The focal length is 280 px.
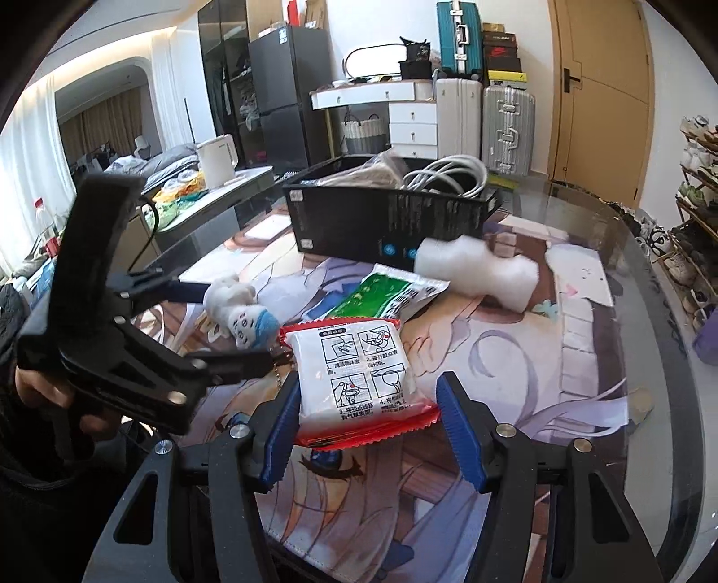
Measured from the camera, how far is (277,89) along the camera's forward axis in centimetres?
165.7

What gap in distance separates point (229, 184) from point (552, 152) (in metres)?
2.27

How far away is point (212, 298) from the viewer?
0.594 feet

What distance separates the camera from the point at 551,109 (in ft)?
4.40

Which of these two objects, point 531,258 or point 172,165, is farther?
point 172,165

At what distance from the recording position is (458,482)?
11.1 centimetres

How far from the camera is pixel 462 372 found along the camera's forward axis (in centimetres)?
15.9

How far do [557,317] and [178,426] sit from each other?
0.828ft

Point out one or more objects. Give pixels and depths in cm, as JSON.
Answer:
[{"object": "red-edged white packet", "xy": [359, 376], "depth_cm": 10.8}]

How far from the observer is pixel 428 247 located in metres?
0.20

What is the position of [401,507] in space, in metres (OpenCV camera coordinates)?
(0.013, 0.093, 0.105)

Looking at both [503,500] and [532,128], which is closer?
[503,500]

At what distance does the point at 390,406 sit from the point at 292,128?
2.48 meters

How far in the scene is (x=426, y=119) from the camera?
5.008 feet

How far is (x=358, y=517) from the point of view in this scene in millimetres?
103

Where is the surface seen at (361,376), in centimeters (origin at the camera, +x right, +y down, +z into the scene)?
(-0.5, 2.7, 10.8)

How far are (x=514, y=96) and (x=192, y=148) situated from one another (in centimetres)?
229.3

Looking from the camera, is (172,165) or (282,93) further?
(282,93)
